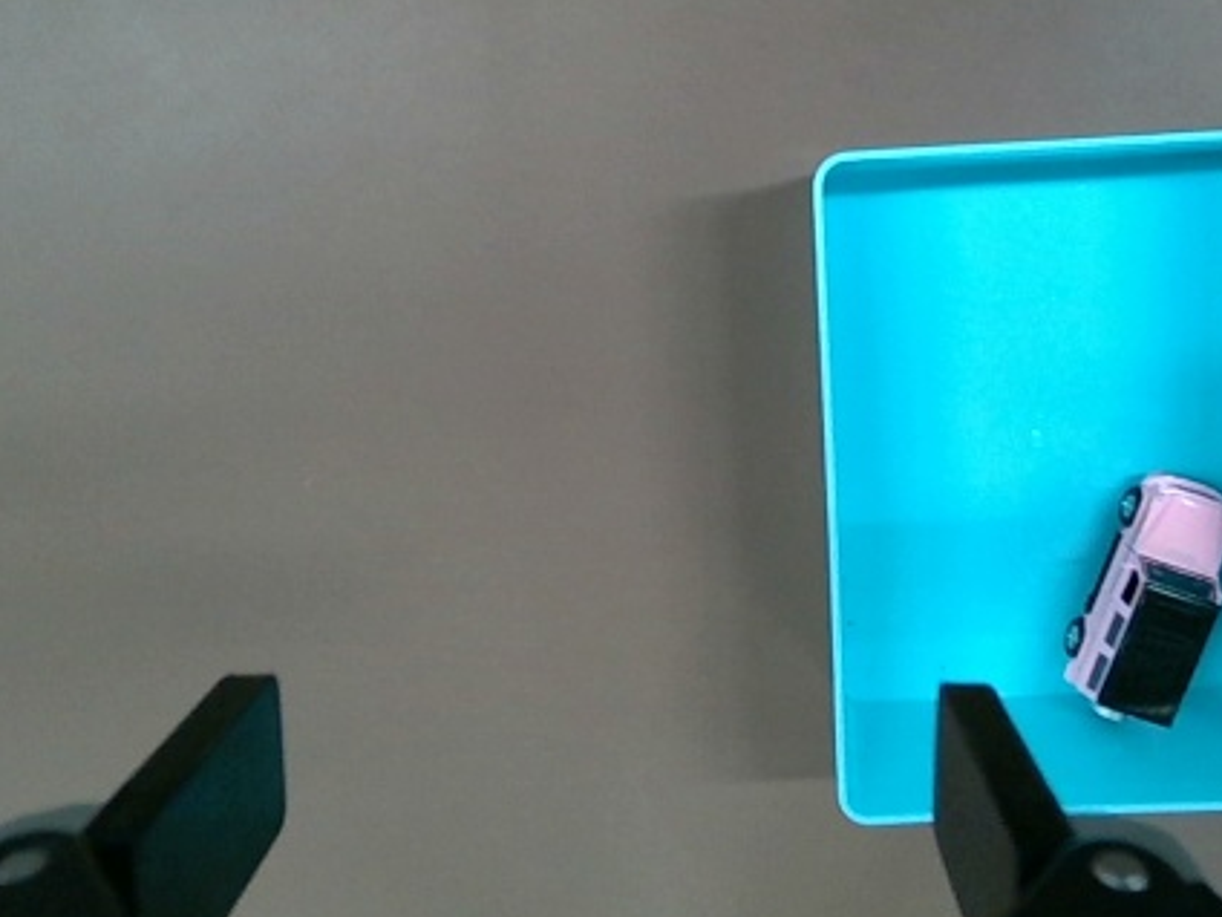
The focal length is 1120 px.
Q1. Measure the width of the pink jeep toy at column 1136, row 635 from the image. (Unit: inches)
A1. 2.2 inches

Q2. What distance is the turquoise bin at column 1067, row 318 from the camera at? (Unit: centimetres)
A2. 55.0 centimetres

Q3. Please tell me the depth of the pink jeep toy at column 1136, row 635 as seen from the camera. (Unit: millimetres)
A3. 521 millimetres

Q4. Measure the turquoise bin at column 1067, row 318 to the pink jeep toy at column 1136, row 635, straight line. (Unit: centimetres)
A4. 15.3 centimetres

